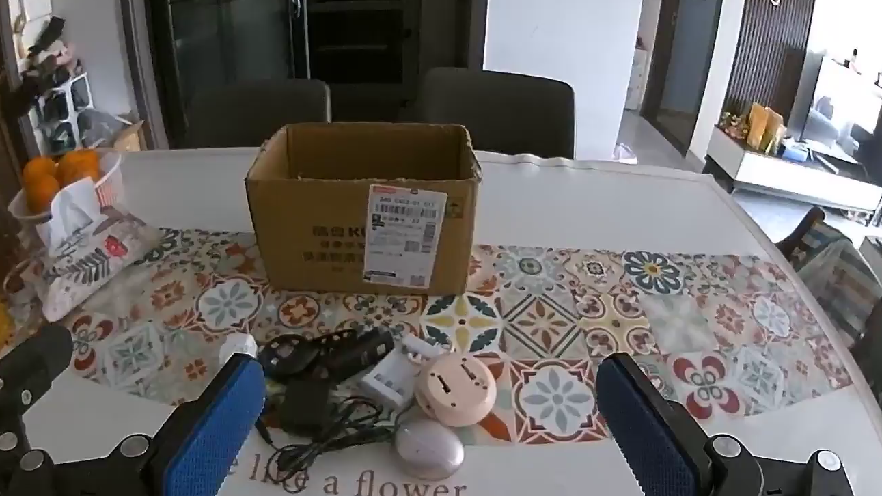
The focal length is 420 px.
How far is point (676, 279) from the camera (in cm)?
52.8
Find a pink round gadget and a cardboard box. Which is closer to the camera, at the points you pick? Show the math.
Pink round gadget: at (456, 387), depth ≈ 35.4 cm
Cardboard box: at (338, 195), depth ≈ 40.8 cm
Comparison: 35.4 < 40.8
Closer to the camera: pink round gadget
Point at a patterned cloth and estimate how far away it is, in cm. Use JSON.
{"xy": [721, 331], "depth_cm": 44.5}
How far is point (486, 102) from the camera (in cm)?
95.3
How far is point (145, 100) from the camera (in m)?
1.598
